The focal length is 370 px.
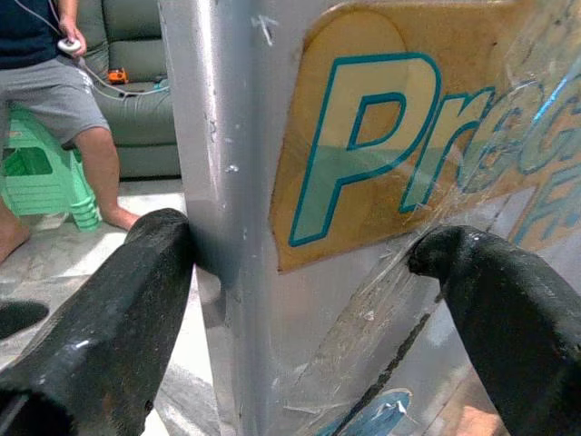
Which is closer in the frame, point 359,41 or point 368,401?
point 359,41

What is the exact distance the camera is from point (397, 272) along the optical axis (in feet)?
0.34

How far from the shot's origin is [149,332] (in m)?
0.07

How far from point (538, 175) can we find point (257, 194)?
0.10 metres

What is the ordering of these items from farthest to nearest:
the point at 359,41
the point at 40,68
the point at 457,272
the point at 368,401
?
the point at 40,68
the point at 368,401
the point at 457,272
the point at 359,41

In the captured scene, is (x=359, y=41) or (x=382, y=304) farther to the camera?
(x=382, y=304)

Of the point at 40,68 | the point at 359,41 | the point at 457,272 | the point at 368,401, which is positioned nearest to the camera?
the point at 359,41

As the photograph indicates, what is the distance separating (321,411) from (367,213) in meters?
0.08

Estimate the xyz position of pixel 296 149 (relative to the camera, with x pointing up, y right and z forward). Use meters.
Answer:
(0.012, 0.001, 0.066)

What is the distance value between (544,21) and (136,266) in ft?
0.34

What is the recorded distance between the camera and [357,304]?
0.10 metres

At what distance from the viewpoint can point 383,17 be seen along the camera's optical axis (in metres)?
0.06

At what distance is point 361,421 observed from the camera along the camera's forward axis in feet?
0.48

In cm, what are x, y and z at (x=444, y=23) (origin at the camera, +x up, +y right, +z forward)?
(3.6, 2.9, 6.9)

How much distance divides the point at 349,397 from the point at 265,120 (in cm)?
10.7

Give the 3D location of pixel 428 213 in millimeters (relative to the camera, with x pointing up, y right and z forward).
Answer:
(0, 36, 96)

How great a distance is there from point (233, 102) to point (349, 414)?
12.5 centimetres

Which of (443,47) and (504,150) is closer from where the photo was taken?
(443,47)

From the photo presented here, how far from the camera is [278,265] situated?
0.08 meters

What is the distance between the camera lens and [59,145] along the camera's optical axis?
1078mm

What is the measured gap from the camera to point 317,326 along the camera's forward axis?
9.8 centimetres

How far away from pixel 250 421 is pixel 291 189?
0.265 feet

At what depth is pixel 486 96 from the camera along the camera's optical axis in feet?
0.28
